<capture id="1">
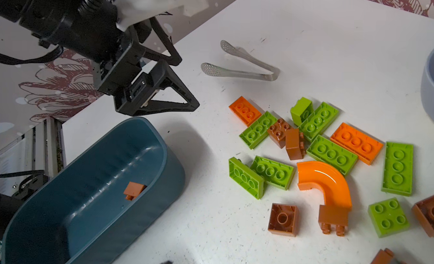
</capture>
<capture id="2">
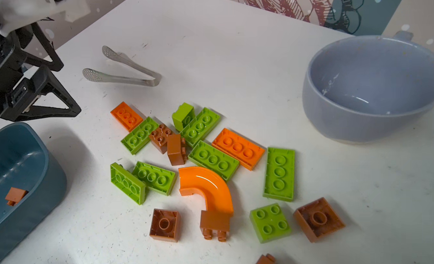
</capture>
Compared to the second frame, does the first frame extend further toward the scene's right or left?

Left

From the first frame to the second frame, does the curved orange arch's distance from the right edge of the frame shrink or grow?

Grow

